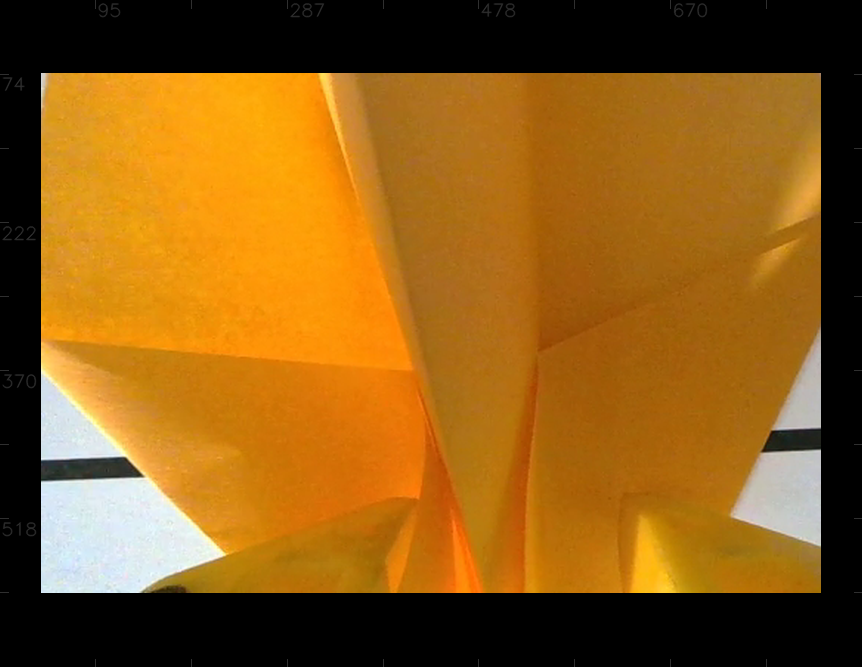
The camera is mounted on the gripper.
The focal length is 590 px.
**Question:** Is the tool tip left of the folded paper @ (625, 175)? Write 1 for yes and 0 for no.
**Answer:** 1

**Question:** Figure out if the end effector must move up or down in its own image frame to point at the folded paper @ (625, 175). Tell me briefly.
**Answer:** It has to go up to point at the folded paper @ (625, 175).

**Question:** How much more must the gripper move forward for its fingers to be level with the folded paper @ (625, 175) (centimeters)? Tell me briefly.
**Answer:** Estimated 2.6 centimetres.

